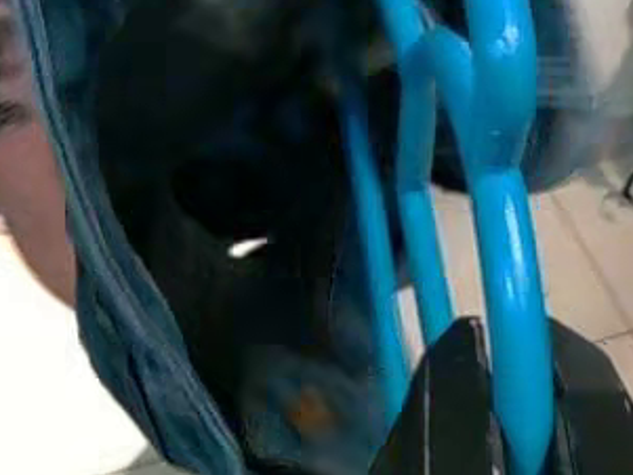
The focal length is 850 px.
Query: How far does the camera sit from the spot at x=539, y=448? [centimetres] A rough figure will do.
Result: Around 8 centimetres.
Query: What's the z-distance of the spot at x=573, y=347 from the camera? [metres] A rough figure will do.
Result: Around 0.09 metres.
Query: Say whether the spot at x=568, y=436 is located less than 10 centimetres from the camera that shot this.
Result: Yes.
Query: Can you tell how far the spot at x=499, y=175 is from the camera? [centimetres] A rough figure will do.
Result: Around 9 centimetres.
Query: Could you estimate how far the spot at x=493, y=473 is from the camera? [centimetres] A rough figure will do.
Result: Around 7 centimetres.
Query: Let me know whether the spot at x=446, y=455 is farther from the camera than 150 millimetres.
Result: No.
